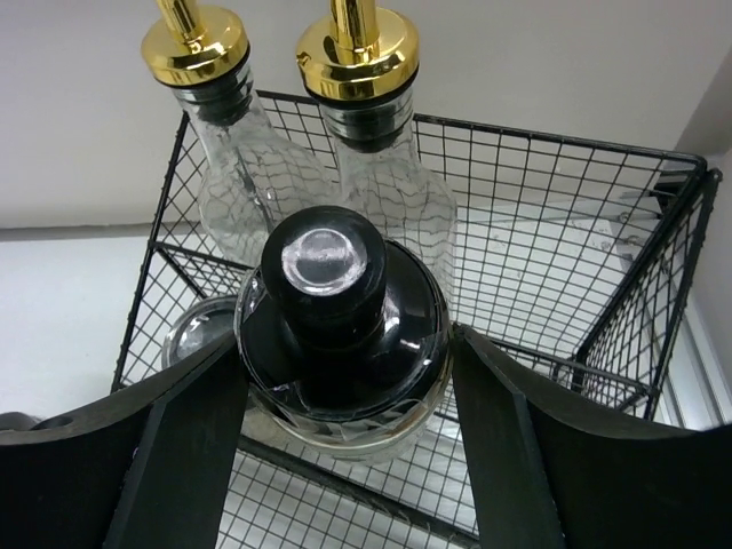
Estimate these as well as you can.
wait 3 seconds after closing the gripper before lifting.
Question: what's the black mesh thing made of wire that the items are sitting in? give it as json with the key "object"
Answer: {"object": "wire basket"}

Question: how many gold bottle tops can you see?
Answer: two gold tops

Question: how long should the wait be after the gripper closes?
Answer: it should wait 3 seconds before lifting.

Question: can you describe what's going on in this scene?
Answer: a gripper with two dark fingers is holding a clear container with a shiny black lid and a black knob on top. it's over a black wire mesh rack, with clear glass bottles behind it. the wall and surface around the rack are pale.

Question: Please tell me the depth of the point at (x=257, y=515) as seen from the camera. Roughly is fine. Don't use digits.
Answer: One hundred six millimetres.

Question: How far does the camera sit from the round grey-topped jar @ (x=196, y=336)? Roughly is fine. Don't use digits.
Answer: Two hundred thirty-six millimetres.

